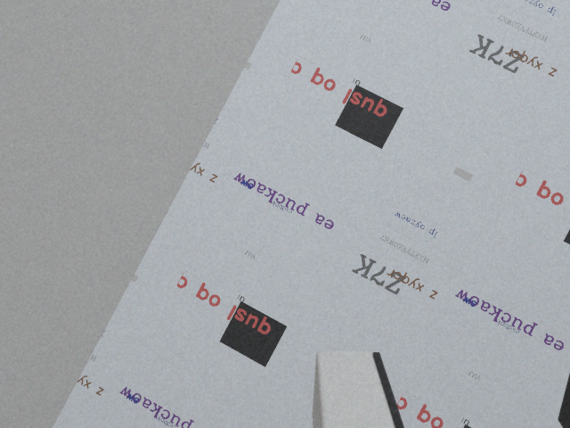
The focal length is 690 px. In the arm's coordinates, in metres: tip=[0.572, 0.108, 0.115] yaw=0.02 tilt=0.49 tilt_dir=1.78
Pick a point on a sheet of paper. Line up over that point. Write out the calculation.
Sheet of paper: at (376, 225)
Where the gripper would land: (396, 328)
Offset right in the picture ≈ -0.005 m
Offset up in the picture ≈ 0.029 m
Picture right, in the arm's axes = (cos(yaw), sin(yaw)) = (cos(0.02), sin(0.02)) = (1.000, 0.020)
Picture up, in the arm's axes = (-sin(yaw), cos(yaw)) = (-0.020, 1.000)
Move = offset right × picture right + offset up × picture up = -0.005 × (1.000, 0.020) + 0.029 × (-0.020, 1.000) = (-0.006, 0.029) m
Goal = tip + move = (0.572, 0.108) + (-0.006, 0.029) = (0.566, 0.137) m
Distance to move = √((-0.006)² + 0.029²) = 0.030 m
Lined up before the move (within 0.02 m)? 0.030 ≥ 0.02, so no
